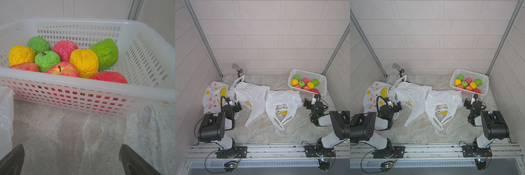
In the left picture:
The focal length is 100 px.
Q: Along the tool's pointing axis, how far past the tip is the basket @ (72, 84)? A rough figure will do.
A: Still 4 centimetres.
